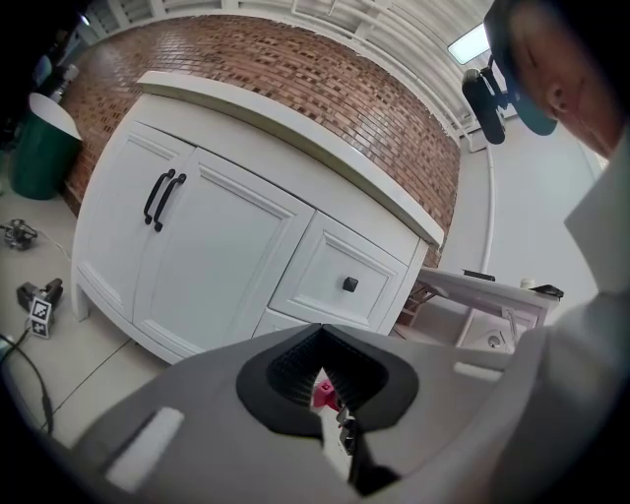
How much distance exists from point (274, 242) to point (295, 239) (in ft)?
0.141

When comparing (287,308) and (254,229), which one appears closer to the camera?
(254,229)

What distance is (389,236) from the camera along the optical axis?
1.135 ft

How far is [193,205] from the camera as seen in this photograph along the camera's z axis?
23.6cm

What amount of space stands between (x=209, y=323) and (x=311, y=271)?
252mm

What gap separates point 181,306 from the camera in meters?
0.242

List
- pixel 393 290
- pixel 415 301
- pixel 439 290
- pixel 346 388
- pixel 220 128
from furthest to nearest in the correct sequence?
pixel 415 301, pixel 439 290, pixel 393 290, pixel 220 128, pixel 346 388

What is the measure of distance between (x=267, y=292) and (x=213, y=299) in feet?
0.380

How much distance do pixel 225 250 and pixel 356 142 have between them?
0.951 meters

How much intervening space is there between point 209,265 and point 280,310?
6.74 inches

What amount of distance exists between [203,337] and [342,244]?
0.377 m

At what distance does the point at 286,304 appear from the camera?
300 mm

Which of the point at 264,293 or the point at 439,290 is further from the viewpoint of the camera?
the point at 439,290

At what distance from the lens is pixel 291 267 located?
296 millimetres

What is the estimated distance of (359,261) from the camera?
334 mm

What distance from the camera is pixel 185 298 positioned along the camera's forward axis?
244 mm

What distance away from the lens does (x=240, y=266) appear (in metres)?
0.271

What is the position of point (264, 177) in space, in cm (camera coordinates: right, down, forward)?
(-10.3, -14.6, 26.6)

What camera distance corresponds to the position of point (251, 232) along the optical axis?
271mm

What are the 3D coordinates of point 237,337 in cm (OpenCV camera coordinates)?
(-17.3, 18.9, 27.8)

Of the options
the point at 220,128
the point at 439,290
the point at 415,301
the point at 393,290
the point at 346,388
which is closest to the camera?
the point at 346,388

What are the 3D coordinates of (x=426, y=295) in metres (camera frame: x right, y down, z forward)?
(0.774, 0.313, 0.883)

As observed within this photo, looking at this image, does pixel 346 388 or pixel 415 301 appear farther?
pixel 415 301
